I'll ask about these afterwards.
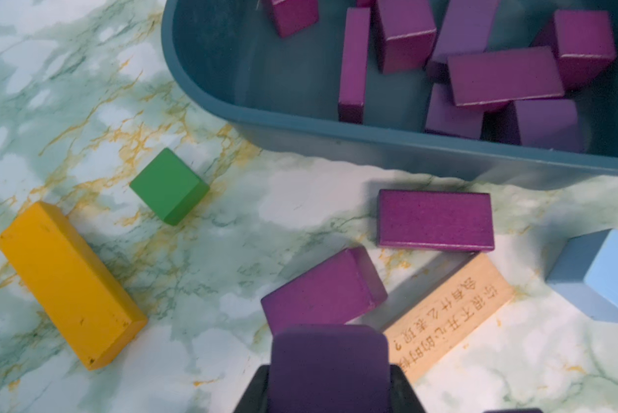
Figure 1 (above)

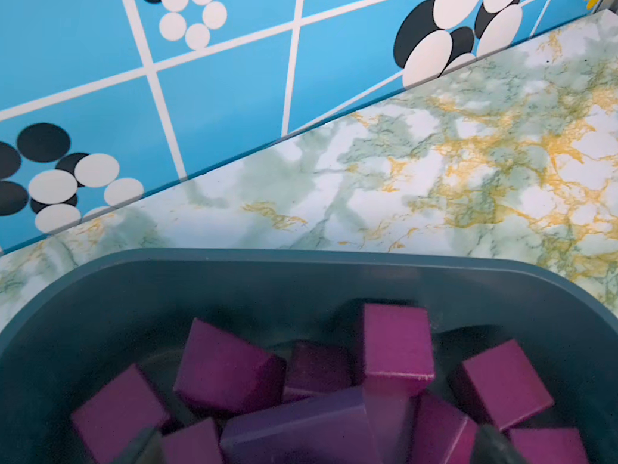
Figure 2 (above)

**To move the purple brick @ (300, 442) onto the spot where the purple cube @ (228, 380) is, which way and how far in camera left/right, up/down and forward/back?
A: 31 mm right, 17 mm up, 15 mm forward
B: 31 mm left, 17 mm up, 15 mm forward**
B: 31 mm left, 17 mm up, 15 mm forward

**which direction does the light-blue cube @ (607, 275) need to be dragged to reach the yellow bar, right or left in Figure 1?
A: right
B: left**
B: left

